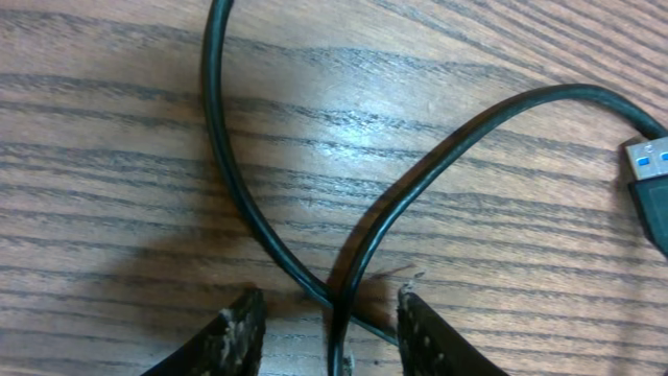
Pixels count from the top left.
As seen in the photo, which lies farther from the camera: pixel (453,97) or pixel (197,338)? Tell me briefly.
It would be pixel (453,97).
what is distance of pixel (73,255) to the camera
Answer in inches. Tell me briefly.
Pixel (73,255) sits about 3.4 inches away.
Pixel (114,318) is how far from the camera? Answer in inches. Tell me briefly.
It's roughly 3.6 inches from the lens.
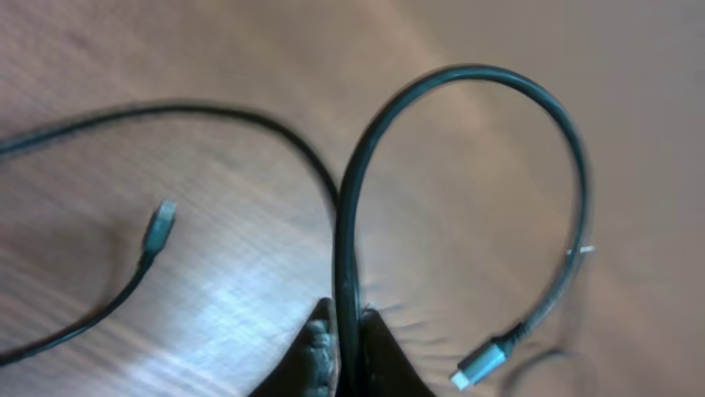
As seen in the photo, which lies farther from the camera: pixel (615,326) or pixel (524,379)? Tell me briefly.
It would be pixel (615,326).
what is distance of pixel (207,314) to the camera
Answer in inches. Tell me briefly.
Pixel (207,314) sits about 9.2 inches away.
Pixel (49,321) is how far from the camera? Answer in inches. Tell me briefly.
It's roughly 7.6 inches from the lens.
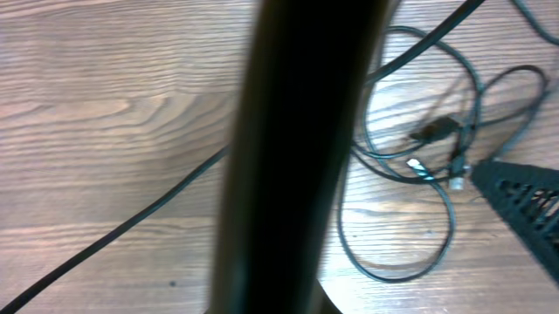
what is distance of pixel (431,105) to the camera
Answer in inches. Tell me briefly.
Pixel (431,105) sits about 11.0 inches away.
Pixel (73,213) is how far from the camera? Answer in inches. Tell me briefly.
It's roughly 11.4 inches from the lens.
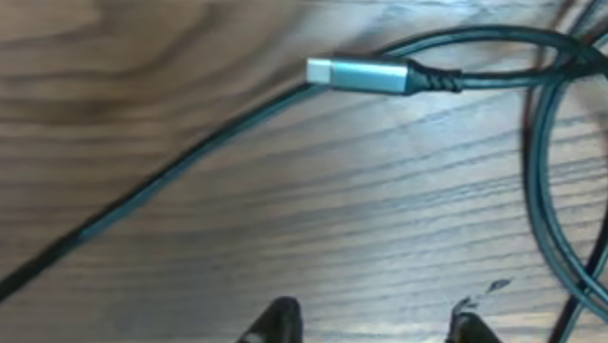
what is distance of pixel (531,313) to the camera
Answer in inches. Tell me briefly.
Pixel (531,313) sits about 8.9 inches away.
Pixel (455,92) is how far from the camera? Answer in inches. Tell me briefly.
It's roughly 8.1 inches from the lens.
